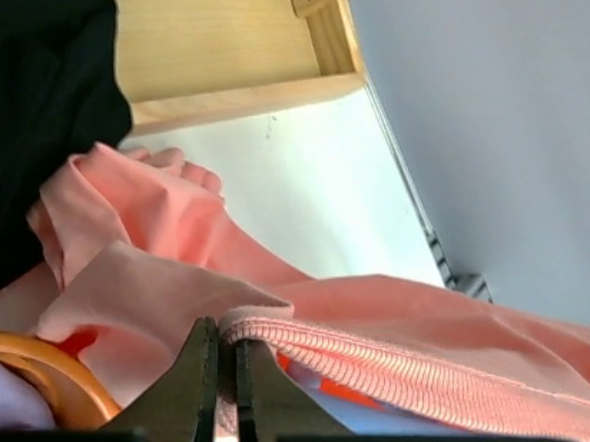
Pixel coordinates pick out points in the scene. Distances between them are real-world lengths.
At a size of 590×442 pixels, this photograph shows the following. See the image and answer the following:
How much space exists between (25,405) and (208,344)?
0.723 feet

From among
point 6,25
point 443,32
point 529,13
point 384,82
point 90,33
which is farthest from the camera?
point 384,82

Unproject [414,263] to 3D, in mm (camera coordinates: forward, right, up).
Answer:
(730, 151, -56)

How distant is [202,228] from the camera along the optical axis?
0.416 m

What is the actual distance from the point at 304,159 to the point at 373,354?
0.484 meters

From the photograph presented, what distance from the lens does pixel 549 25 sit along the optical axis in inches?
24.54

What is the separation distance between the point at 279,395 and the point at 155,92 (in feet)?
1.456

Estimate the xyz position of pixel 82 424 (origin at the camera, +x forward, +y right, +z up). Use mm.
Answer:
(282, -113, -108)

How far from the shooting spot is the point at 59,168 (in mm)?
367

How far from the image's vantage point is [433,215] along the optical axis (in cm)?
82.1

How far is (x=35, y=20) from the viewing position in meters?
0.328

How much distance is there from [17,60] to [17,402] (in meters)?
0.200

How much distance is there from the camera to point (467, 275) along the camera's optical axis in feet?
2.709

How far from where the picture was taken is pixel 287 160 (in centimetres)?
59.8

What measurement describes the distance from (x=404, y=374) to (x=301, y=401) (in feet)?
0.214

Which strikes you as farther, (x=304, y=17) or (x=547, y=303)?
(x=547, y=303)

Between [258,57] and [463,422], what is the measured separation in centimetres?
49.1

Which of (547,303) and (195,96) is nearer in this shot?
(195,96)

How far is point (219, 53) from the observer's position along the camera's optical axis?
0.547m

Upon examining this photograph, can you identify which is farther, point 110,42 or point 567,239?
point 567,239

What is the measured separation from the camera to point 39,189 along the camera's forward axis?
0.368 meters

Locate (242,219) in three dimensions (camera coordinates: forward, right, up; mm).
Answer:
(546, -52, 1)

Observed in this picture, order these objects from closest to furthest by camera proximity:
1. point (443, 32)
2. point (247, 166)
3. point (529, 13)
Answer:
point (247, 166), point (529, 13), point (443, 32)
